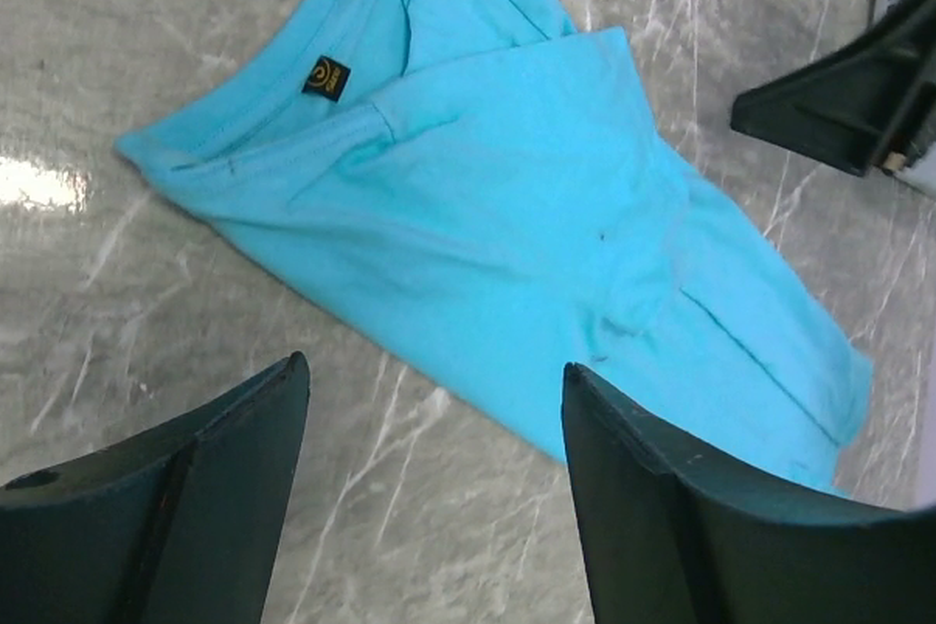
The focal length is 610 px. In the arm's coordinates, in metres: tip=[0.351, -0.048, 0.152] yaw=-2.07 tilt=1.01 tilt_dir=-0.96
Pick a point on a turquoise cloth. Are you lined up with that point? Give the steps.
Turquoise cloth: at (488, 207)
Going straight down, the gripper lands at: (260, 335)
Offset right in the image ≈ 0.115 m
Offset up in the image ≈ 0.064 m
Image right, in the arm's axes = (cos(yaw), sin(yaw)) = (cos(-2.07), sin(-2.07)) = (-0.479, -0.878)
Image up, in the arm's axes = (-sin(yaw), cos(yaw)) = (0.878, -0.479)
Move = offset right × image right + offset up × image up = 0.115 × (-0.479, -0.878) + 0.064 × (0.878, -0.479) = (0.001, -0.132) m
Goal = tip + move = (0.351, -0.048) + (0.001, -0.132) = (0.352, -0.180) m
Distance to move = √(0.001² + (-0.132)²) = 0.132 m
Lined up (within 0.02 m)? 0.132 ≥ 0.02, so no
